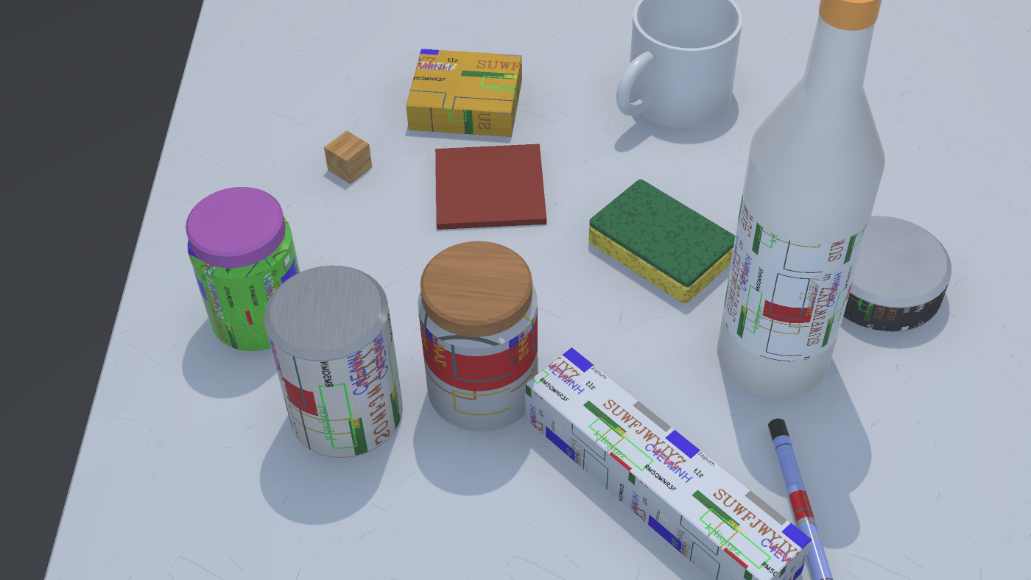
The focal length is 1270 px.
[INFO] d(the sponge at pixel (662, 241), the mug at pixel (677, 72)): 152 mm
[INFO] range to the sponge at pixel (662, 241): 904 mm
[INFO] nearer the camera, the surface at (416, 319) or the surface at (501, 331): the surface at (501, 331)
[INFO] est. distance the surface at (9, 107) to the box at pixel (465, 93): 1546 mm
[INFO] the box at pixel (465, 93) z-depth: 1010 mm
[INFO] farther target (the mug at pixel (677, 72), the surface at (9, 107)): the surface at (9, 107)
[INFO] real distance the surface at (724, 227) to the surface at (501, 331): 262 mm
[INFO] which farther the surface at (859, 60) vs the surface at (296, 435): the surface at (296, 435)
